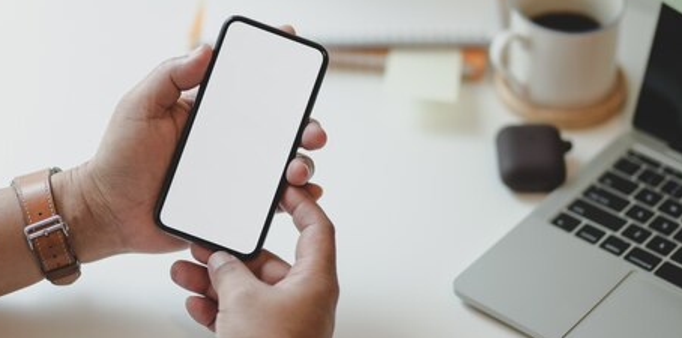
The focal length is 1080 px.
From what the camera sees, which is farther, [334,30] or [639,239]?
[334,30]

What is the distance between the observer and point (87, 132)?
103 centimetres

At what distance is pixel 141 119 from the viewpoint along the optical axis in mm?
862

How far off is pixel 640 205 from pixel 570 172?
0.27 feet

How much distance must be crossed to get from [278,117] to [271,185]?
5 cm

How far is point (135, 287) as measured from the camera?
0.90m

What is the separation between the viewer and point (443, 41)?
42.9 inches

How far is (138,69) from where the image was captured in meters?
1.10

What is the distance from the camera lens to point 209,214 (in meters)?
0.85

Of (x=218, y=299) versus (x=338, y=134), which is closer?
(x=218, y=299)

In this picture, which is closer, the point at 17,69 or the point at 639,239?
the point at 639,239

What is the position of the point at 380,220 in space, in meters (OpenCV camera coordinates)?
(0.04, 0.04, 0.95)

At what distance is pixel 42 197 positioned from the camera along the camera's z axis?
89 cm

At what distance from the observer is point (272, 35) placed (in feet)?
2.85

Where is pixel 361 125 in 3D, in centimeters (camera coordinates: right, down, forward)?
(2, -4, 105)

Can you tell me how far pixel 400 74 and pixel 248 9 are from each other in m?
0.17

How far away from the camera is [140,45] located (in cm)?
112

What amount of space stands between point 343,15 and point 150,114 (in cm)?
31

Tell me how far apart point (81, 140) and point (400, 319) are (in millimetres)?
360

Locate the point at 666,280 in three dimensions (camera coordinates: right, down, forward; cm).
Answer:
(26, 9, 88)

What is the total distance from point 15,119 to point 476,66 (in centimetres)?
46
